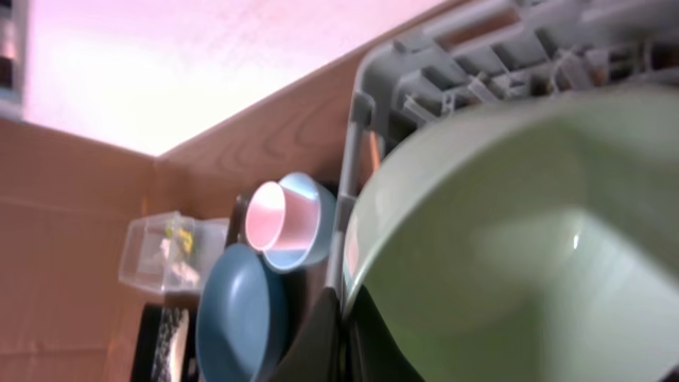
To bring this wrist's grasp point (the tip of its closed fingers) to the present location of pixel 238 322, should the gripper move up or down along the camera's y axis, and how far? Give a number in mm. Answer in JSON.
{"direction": "down", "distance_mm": 174}

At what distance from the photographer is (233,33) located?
48.2cm

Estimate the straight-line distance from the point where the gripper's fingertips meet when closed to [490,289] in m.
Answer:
0.085

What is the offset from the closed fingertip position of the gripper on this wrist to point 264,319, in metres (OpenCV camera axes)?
(-0.102, 0.152, 0.396)

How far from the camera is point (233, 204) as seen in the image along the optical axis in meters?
0.652

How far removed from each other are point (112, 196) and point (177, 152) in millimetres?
287

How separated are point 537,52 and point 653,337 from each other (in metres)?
0.217

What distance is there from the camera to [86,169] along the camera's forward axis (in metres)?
1.030

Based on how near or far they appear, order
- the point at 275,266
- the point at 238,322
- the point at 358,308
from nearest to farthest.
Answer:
the point at 358,308
the point at 275,266
the point at 238,322

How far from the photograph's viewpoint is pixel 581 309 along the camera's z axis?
0.135m

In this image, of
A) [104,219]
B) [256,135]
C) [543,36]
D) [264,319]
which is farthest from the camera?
[104,219]

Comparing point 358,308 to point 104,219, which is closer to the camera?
point 358,308

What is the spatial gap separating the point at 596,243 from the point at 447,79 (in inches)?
8.69

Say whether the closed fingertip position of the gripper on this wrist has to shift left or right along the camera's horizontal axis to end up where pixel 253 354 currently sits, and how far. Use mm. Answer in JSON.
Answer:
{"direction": "left", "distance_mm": 120}

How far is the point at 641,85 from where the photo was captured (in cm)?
22.2

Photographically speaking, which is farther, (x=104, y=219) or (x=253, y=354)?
(x=104, y=219)

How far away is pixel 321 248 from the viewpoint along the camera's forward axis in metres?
0.401

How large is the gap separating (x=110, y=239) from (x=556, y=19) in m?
1.210

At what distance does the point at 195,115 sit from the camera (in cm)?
77.6

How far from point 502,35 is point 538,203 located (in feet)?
0.583

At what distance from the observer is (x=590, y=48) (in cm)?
24.5

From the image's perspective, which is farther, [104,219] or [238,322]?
[104,219]

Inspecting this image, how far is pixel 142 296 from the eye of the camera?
0.913 metres

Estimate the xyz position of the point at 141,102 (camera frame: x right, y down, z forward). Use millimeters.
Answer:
(-423, -189, 742)

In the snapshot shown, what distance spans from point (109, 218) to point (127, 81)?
22.91 inches

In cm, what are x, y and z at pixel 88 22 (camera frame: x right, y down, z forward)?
(-36.2, -24.4, 49.8)

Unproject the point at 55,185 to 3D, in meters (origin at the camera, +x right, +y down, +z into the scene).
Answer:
(-0.805, -0.012, 0.978)
